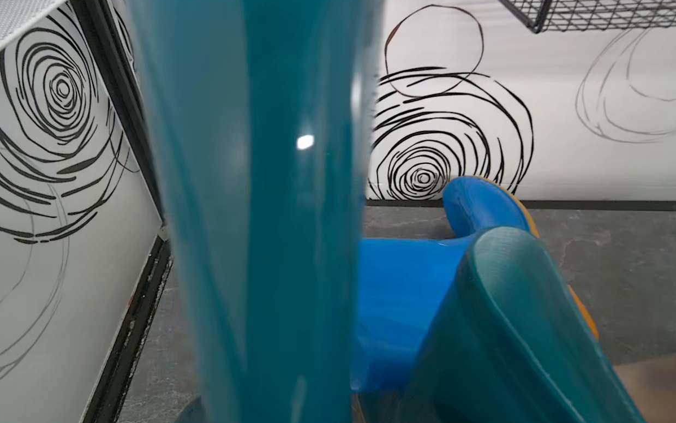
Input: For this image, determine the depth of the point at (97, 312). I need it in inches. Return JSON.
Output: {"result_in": 17.0}
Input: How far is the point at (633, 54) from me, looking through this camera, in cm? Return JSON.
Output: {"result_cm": 50.8}
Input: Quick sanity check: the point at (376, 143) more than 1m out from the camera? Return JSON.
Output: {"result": false}
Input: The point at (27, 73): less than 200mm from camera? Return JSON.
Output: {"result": false}
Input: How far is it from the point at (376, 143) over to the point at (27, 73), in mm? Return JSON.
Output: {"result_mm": 453}
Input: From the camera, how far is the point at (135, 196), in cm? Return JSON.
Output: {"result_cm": 52.0}
